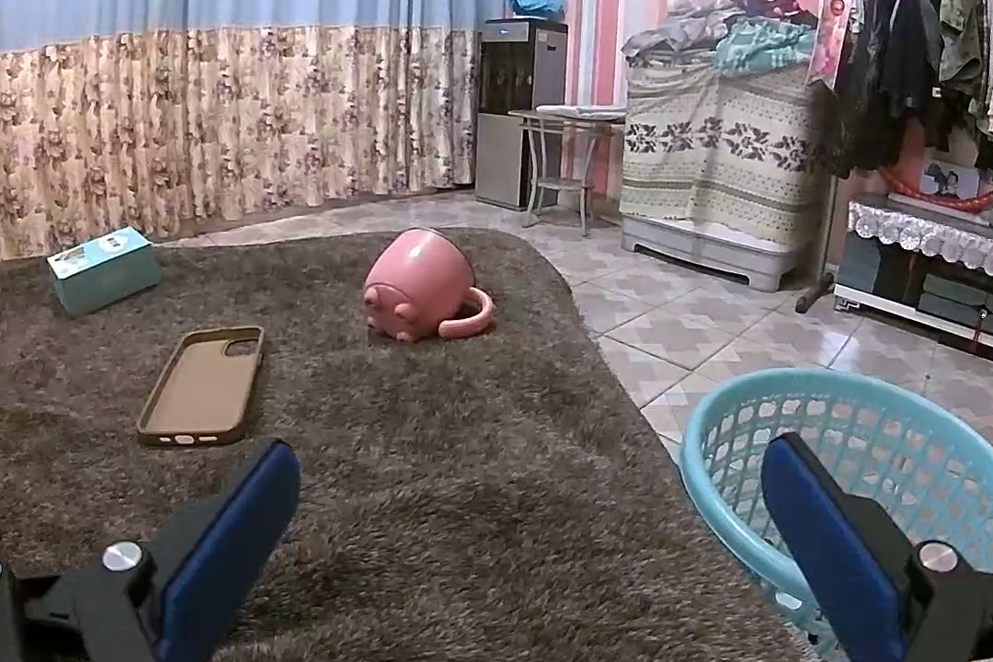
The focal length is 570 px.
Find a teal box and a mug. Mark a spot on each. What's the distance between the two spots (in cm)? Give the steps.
Teal box: pixel (105, 268), depth: about 43.6 cm
Mug: pixel (420, 290), depth: about 42.2 cm
Gap across the image: about 32.7 cm
Depth gap = 43.6 - 42.2 = 1.4 cm
Distance = sqrt(gap across the image^2 + depth gap^2) = sqrt(32.7^2 + 1.4^2) = 32.7 cm
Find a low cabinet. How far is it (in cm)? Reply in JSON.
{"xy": [976, 276], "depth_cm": 148.0}
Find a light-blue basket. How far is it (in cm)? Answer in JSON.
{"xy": [857, 478], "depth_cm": 39.9}
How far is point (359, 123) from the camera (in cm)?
278.4
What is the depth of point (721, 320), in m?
1.755
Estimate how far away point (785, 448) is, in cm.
9.9
